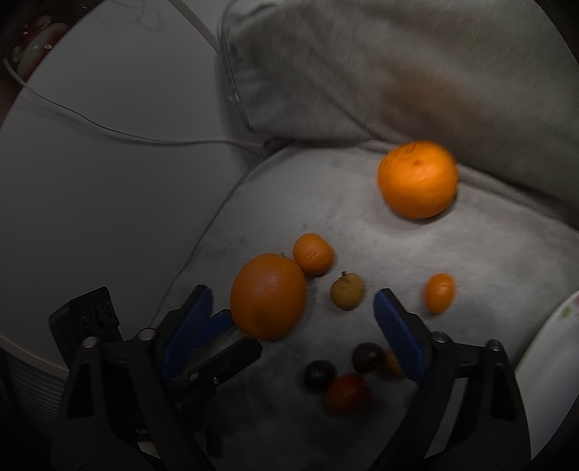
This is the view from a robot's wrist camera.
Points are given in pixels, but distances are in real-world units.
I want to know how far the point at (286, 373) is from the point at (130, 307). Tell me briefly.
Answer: Around 28.0 centimeters.
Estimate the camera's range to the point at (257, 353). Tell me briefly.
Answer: Somewhere near 13.4 centimeters.
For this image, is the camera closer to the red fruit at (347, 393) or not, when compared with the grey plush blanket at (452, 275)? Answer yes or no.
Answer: Yes
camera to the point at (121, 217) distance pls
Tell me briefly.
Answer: The point at (121, 217) sits about 24.0 centimeters away.
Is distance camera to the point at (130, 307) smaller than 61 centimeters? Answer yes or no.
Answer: Yes
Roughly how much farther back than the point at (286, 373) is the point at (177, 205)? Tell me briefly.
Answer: 12.9 centimeters.
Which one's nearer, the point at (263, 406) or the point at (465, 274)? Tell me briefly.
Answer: The point at (465, 274) is in front.
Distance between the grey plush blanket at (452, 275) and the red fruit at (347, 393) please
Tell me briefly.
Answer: 11.9 centimeters or so.
